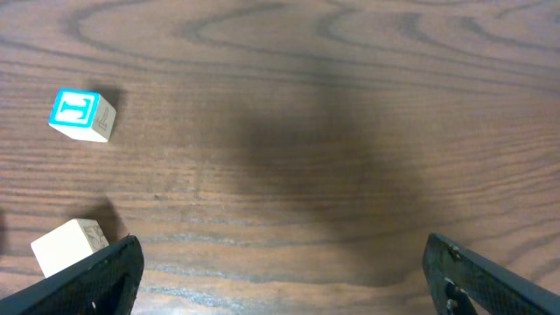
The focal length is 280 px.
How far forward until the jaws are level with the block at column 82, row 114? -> Around 0.132 m forward.
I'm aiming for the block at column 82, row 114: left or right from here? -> Left, judging by the image.
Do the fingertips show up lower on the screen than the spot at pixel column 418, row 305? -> No.
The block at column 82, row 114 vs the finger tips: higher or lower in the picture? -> In the picture, the block at column 82, row 114 appears higher than the finger tips.
